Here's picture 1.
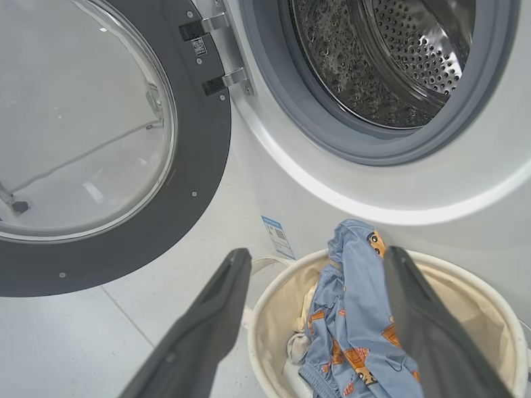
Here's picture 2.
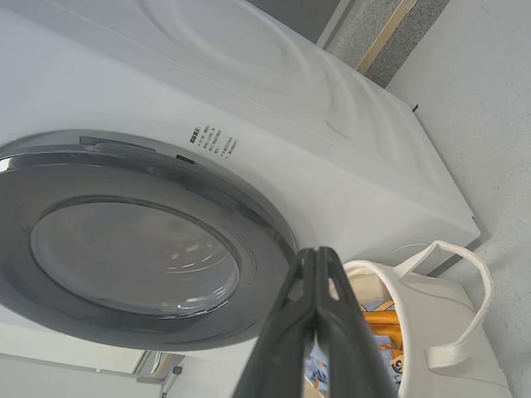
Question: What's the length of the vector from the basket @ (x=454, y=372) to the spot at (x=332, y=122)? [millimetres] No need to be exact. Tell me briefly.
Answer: Best guess: 364 mm.

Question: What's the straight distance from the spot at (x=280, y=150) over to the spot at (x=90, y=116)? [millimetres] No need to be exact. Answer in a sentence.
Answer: That's roughly 198 mm.

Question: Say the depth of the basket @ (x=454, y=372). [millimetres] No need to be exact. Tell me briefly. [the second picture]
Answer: Estimated at 345 mm.

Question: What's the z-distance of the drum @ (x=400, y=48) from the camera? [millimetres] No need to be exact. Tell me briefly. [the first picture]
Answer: 641 mm, roughly.

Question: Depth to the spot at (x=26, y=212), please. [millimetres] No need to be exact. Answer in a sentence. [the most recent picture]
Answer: Its depth is about 451 mm.

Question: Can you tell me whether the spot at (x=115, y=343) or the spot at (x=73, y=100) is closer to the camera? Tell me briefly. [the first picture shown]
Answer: The spot at (x=73, y=100), it seems.

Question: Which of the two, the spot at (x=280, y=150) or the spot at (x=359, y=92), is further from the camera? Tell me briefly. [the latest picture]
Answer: The spot at (x=359, y=92), by depth.

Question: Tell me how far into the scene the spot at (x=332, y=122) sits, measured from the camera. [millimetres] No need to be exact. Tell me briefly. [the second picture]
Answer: 484 mm, roughly.

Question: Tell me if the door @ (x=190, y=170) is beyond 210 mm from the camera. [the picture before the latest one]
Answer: Yes

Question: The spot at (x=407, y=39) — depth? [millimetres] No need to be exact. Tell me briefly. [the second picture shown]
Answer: Approximately 910 mm.

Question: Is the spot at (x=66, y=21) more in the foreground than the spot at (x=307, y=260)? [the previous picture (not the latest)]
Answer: Yes

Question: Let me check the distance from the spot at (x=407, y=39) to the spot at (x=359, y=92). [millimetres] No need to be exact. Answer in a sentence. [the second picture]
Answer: It comes to 413 mm.

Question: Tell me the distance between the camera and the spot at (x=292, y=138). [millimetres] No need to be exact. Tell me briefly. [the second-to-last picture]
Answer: Close to 542 mm.

